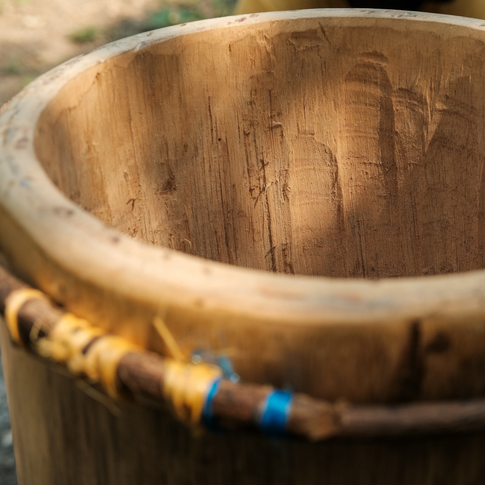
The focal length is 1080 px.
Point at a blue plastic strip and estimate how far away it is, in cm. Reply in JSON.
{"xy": [209, 402], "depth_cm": 44.7}
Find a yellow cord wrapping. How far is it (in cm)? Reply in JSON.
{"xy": [94, 356], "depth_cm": 46.1}
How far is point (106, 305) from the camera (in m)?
0.470
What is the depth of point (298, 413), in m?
0.442
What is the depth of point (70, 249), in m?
0.476
